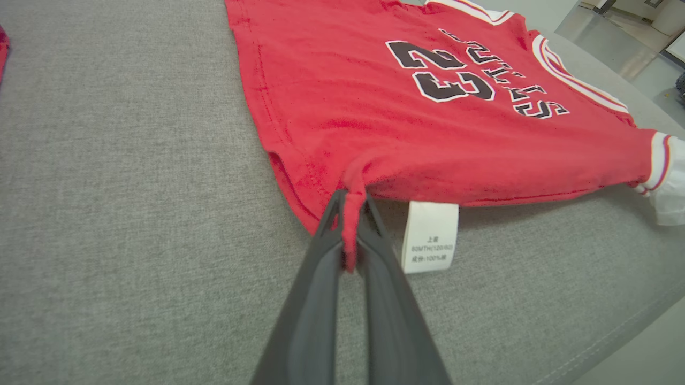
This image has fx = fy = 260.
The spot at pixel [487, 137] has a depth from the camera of 20.4 cm.
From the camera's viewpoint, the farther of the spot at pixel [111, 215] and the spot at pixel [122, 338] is the spot at pixel [111, 215].
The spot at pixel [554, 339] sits 14.7 cm from the camera.
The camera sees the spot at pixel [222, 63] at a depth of 19.6 cm.
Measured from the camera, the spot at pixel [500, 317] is 14.5 cm away.
